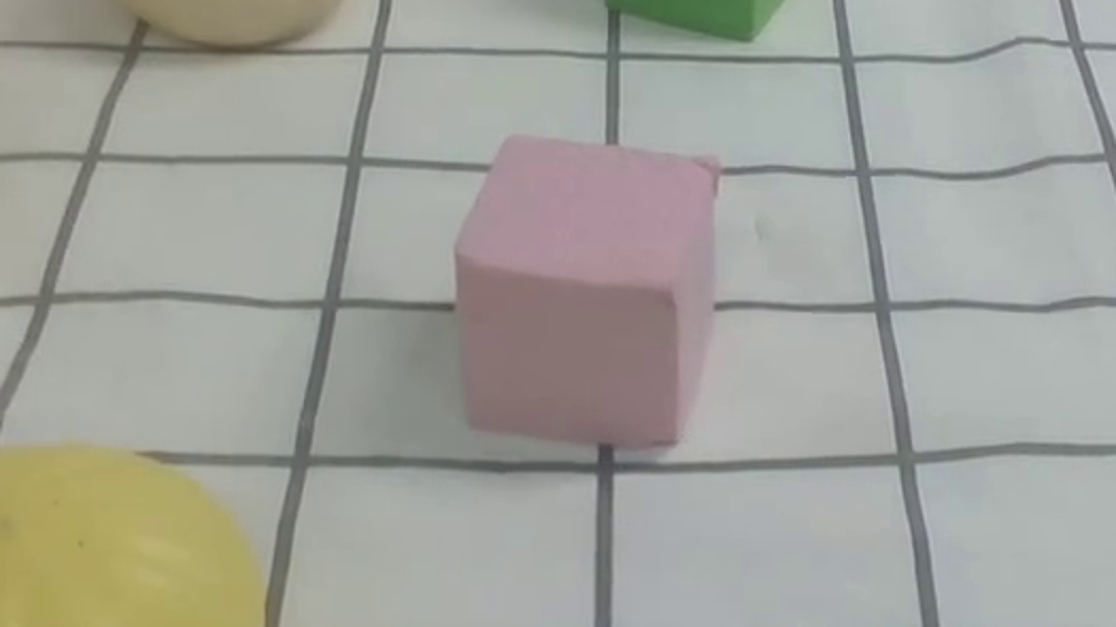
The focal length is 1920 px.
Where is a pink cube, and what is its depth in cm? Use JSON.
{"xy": [585, 241], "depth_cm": 29.4}
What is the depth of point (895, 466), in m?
0.31
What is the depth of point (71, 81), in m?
0.38
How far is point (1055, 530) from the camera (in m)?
0.30
